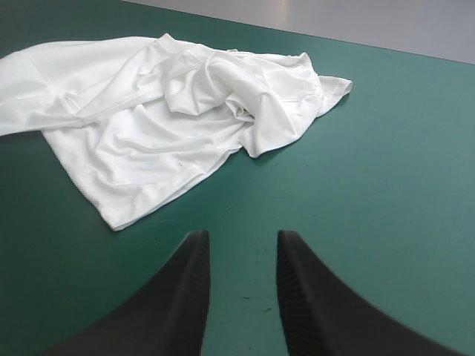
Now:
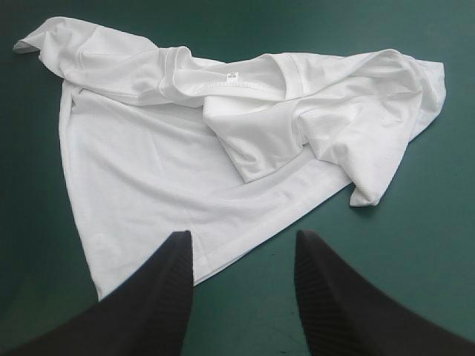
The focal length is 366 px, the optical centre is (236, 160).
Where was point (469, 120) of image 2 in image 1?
[423, 130]
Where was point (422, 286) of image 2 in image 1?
[391, 248]
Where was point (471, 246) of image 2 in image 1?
[435, 219]
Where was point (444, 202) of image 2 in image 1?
[406, 184]
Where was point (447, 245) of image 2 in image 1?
[412, 217]
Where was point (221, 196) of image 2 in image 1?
[188, 160]
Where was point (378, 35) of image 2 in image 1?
[341, 68]
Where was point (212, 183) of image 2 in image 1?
[180, 149]
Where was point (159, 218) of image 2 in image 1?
[117, 171]
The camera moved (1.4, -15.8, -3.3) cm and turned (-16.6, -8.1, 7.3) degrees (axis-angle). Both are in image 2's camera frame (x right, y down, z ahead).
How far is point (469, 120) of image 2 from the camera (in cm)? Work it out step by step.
Match in image 1: (423, 130)
Lens distortion: small
Corrected for the turn = (423, 130) rotated by (16.6, 8.1, -7.3) degrees = (500, -24)
Shift in y = -24 - 120 = -144 px
Pixels from centre = -24 - 160 = -184 px
Depth = (focal length × move down - pixels from centre × move ahead) / shift = (366 × (-15.8) - (-184) × (-3.3)) / (-144) = (-5782.8 - 607.2) / (-144) = -6390 / (-144) = 44.4 cm
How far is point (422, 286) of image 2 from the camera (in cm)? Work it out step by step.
Match in image 1: (391, 248)
Lens distortion: small
Corrected for the turn = (391, 248) rotated by (16.6, 8.1, -7.3) degrees = (456, 118)
Shift in y = 118 - 286 = -168 px
Pixels from centre = 118 - 160 = -42 px
Depth = (focal length × move down - pixels from centre × move ahead) / shift = (366 × (-15.8) - (-42) × (-3.3)) / (-168) = (-5782.8 - 138.6) / (-168) = -5921.4 / (-168) = 35.2 cm
